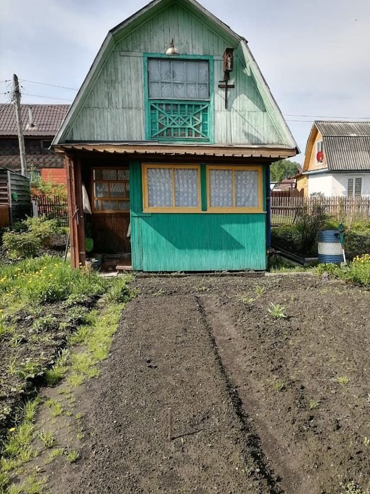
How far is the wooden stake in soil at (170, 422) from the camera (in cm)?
298.2
